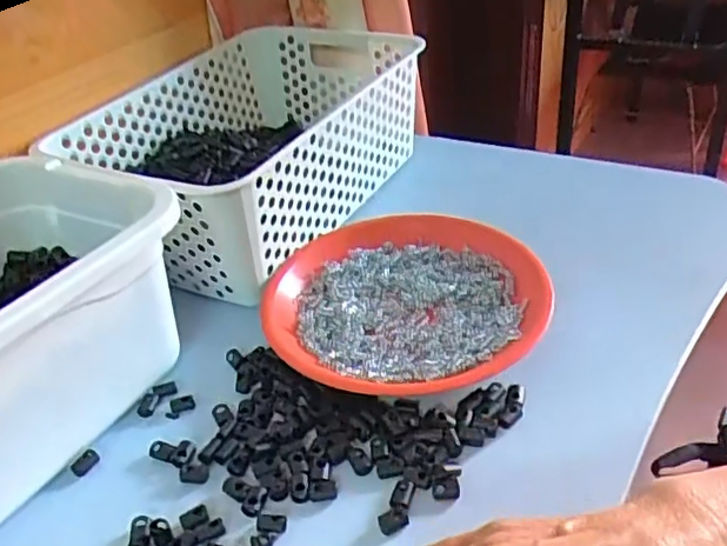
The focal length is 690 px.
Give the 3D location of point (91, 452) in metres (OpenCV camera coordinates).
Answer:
(-0.162, 0.106, 0.408)

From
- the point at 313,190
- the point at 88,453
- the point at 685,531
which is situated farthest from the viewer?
the point at 313,190

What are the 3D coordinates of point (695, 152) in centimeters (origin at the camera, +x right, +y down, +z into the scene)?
(86.8, -31.5, 179.4)

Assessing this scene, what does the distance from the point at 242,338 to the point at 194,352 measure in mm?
35

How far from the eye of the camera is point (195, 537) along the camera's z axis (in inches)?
13.90

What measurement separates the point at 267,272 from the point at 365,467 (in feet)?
0.588

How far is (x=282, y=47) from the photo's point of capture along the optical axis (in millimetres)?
700

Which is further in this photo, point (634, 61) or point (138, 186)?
point (634, 61)

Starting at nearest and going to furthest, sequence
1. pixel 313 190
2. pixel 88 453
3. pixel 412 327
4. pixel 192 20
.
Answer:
pixel 88 453
pixel 412 327
pixel 313 190
pixel 192 20

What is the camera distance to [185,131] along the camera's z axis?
646 millimetres

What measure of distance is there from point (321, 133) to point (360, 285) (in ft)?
0.386

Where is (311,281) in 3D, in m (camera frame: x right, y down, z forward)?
(-0.039, 0.007, 0.512)

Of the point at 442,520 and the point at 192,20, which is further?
the point at 192,20

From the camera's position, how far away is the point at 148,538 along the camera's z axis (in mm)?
355

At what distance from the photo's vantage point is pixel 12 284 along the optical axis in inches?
19.40

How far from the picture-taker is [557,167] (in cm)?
66.2

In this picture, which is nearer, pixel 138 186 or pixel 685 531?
pixel 685 531

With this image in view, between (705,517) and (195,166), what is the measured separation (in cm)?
43.2

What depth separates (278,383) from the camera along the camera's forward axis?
1.452 ft

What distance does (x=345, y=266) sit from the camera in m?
0.523

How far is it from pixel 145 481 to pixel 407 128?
397 mm

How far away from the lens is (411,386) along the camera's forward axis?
41.0 centimetres

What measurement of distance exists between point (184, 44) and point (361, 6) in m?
0.180
